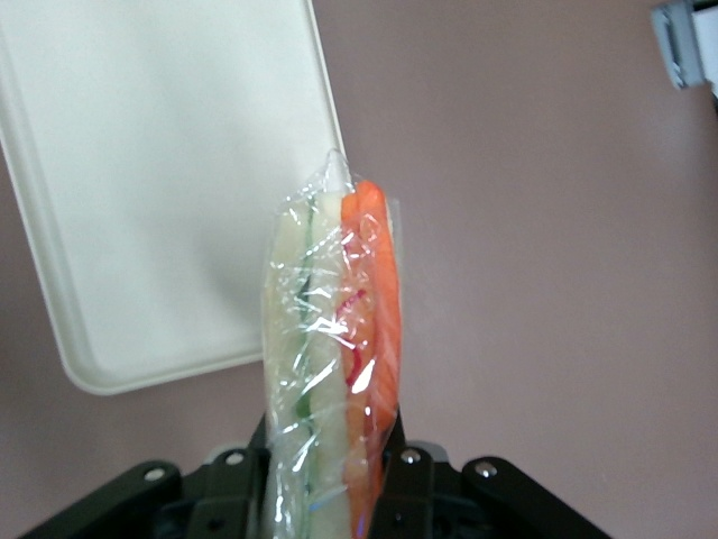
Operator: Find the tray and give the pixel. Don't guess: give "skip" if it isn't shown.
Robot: (x=146, y=167)
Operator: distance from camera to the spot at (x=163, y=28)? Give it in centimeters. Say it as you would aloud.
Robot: Thirty-six centimetres.
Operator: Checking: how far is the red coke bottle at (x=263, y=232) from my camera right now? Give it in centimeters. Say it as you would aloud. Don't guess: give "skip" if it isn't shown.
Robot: skip
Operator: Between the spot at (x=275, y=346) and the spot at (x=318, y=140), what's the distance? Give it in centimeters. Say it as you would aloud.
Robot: Twenty-seven centimetres.
